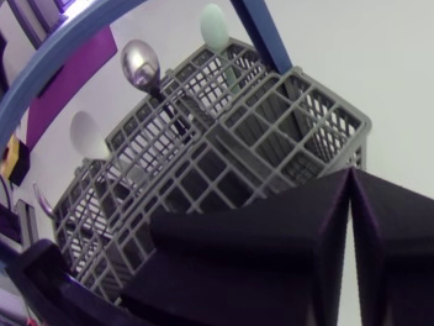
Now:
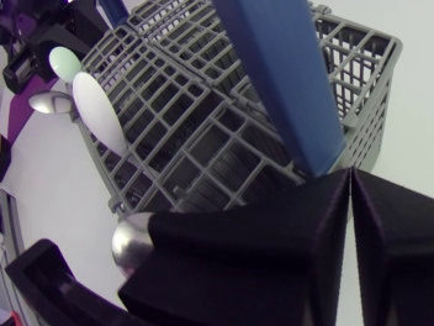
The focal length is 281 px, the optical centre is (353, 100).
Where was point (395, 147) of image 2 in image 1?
hidden
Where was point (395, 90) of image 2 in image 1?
[419, 154]
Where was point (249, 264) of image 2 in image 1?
on the gripper
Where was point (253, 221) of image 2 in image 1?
on the gripper
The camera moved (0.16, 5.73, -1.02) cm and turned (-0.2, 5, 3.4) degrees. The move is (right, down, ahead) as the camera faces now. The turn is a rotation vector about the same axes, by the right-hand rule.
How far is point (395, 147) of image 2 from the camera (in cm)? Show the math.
Match in image 1: hidden, so can't triangulate
Depth by eye ≈ 23.5 cm
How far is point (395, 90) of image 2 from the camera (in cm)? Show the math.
Match in image 1: (419, 154)
Lens distortion: small
With the camera's turn undone = (419, 154) rotated by (0.2, -5, -3.4) degrees = (397, 149)
Disparity in y = 149 - 90 = 59 px
Pixels from centre = 149 - 100 = 49 px
Depth = (focal length × move down - pixels from centre × move ahead) / disparity = (281 × 5.73 - 49 × (-1.02)) / 59 = (1610.13 - (-49.98)) / 59 = 1660.11 / 59 = 28.1 cm
